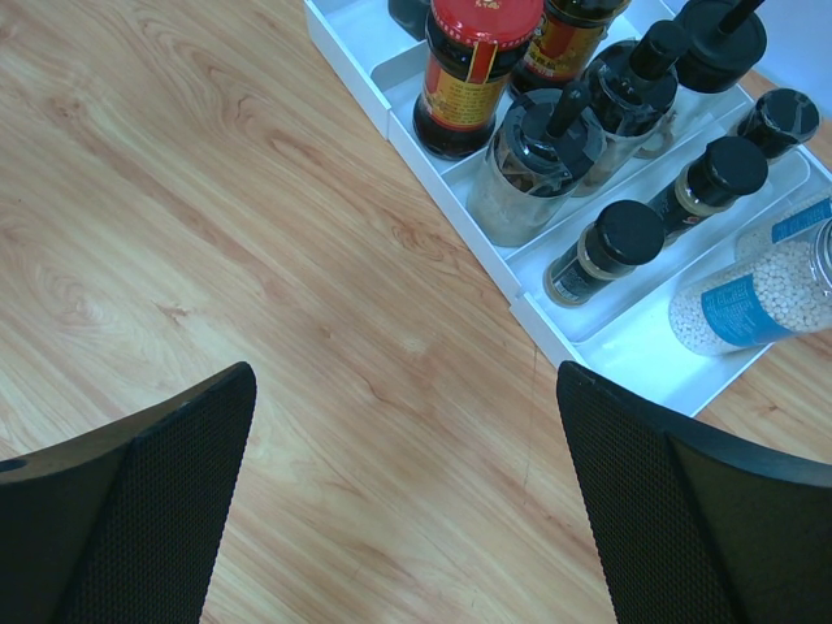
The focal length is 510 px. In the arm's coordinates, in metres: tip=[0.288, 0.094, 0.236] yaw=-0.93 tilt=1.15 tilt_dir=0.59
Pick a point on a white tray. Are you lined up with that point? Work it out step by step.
White tray: pixel (619, 334)
Going straight down, the gripper lands at: (377, 426)
Offset right in the picture ≈ 0.186 m
Offset up in the picture ≈ 0.069 m
Picture right, in the arm's axes = (cos(yaw), sin(yaw)) = (cos(-0.93), sin(-0.93)) = (0.598, -0.802)
Picture up, in the arm's axes = (-sin(yaw), cos(yaw)) = (0.802, 0.598)
Move = offset right * picture right + offset up * picture up = 0.186 * (0.598, -0.802) + 0.069 * (0.802, 0.598) = (0.167, -0.108) m
Goal = tip + move = (0.288, 0.094) + (0.167, -0.108) = (0.455, -0.014) m
Distance to move = sqrt(0.167^2 + (-0.108)^2) = 0.199 m
Lined up (within 0.02 m)? 0.199 >= 0.02, so no
